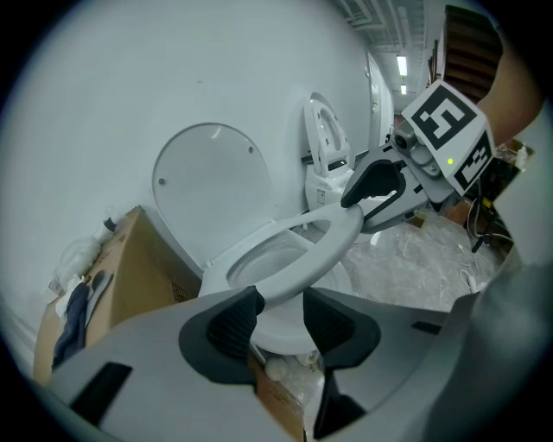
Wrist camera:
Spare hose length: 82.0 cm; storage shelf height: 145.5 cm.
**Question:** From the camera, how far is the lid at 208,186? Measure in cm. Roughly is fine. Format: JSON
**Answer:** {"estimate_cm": 34}

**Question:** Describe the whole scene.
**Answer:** A wide-angle view shows a white toilet with its lid raised against a pale wall, with a second white toilet or seat behind it. Two grippers with dark fingertips reach toward the seat, one of them carrying black-and-white markers. A cardboard box stands on the left, and clear plastic wrapping lies on the right.

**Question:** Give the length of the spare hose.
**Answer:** 82.0 cm

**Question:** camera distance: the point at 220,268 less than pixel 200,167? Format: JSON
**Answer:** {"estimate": false}

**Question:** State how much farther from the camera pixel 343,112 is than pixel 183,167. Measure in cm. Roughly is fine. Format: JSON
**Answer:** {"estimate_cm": 81}

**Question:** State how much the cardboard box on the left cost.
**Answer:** Can't tell from the photo.

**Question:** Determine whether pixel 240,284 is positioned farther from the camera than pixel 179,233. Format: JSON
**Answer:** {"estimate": true}

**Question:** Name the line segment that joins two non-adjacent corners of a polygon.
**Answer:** It is called a diagonal.

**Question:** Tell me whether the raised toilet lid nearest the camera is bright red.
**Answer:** No, it's white.

